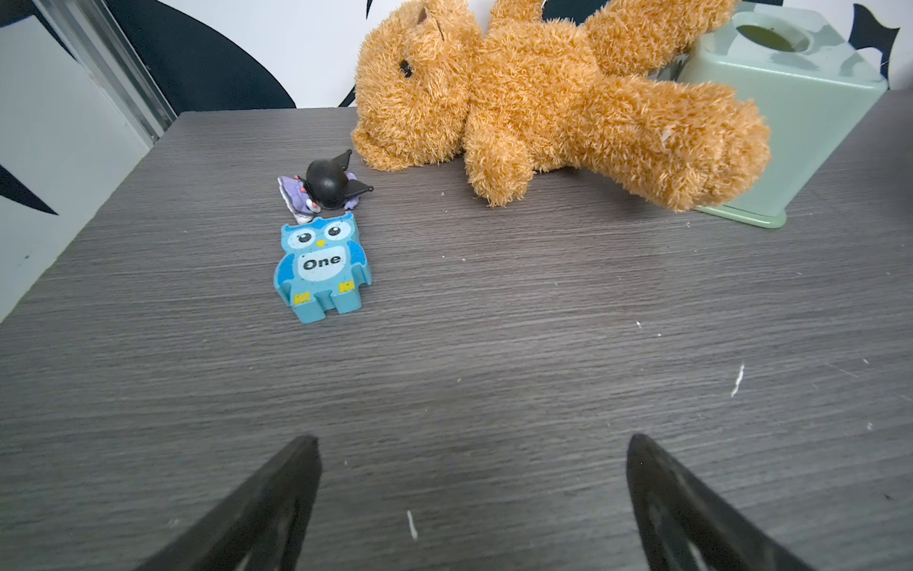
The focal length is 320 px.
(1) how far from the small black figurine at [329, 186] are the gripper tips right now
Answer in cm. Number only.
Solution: 20.4
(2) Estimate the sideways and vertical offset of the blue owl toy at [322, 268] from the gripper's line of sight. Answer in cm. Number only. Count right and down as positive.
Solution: [-8.5, -0.6]
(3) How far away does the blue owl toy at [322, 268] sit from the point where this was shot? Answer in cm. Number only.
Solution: 19.0
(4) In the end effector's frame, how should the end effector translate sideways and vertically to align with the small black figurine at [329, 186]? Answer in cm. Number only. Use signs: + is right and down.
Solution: [-10.0, -3.6]
